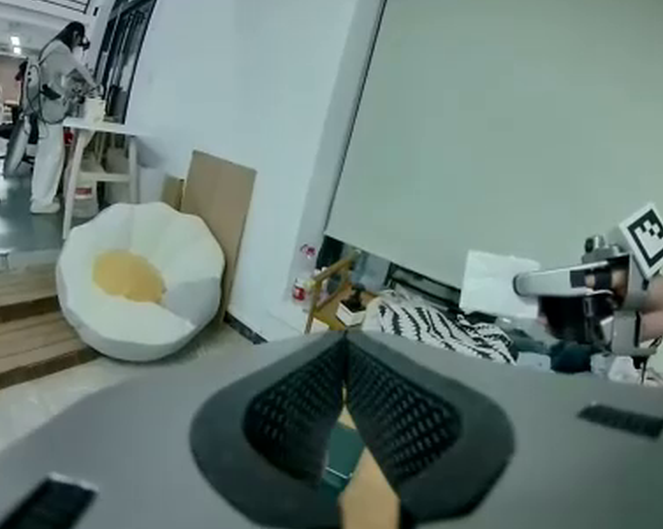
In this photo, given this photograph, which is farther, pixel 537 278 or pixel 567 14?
pixel 567 14

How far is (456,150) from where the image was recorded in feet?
3.326

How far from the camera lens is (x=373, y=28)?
38.98 inches

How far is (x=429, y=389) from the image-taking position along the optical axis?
0.069 metres

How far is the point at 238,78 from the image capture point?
125.7cm

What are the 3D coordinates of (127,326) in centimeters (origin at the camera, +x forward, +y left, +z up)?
(108.2, 92.4, -31.9)

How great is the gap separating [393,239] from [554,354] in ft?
3.997

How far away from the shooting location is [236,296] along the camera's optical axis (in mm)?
1614

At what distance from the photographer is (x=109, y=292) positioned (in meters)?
1.145

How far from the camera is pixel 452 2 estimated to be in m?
0.790

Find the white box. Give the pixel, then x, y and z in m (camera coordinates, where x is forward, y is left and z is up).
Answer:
(500,280), at (0.274, -0.190, -0.025)

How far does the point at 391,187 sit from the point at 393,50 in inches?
27.55

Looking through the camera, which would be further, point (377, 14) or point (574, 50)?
point (377, 14)

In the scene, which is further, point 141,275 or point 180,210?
point 180,210

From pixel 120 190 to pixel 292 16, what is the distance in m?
1.693

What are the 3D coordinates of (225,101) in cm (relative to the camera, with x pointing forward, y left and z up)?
(133.9, 65.5, 95.2)

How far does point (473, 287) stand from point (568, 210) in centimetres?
103.1

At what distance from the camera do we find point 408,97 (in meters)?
1.041
